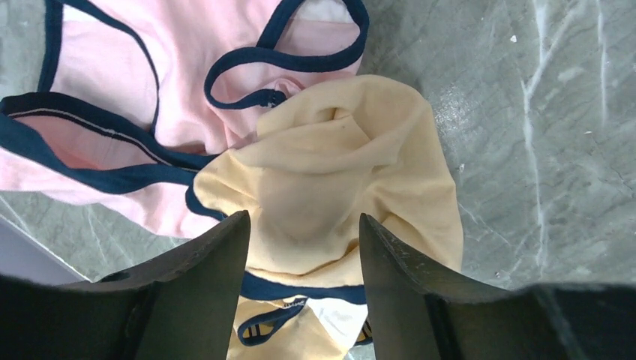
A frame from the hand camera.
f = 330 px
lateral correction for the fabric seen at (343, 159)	Right
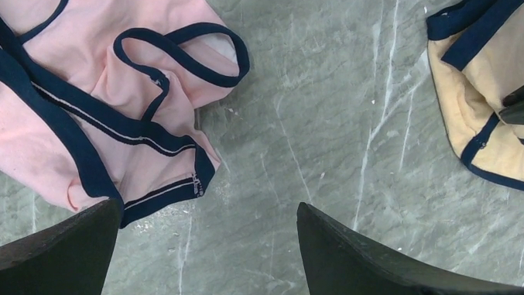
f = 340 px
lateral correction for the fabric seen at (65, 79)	Left
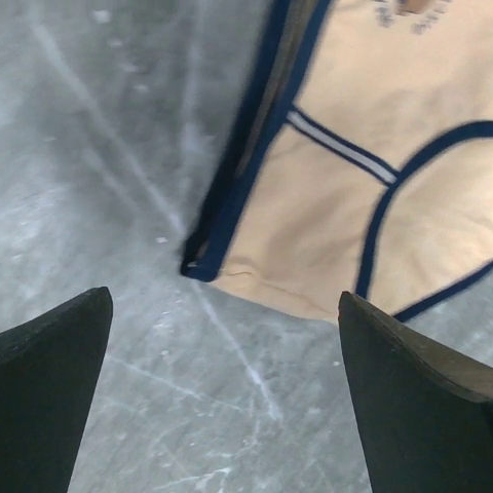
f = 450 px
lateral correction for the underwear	Right
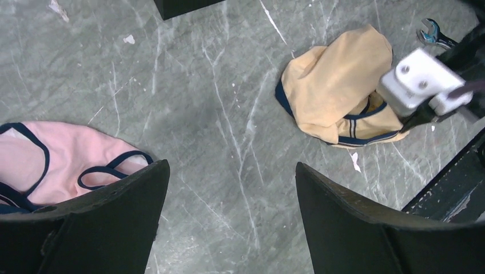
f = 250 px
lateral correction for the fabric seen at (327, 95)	Right
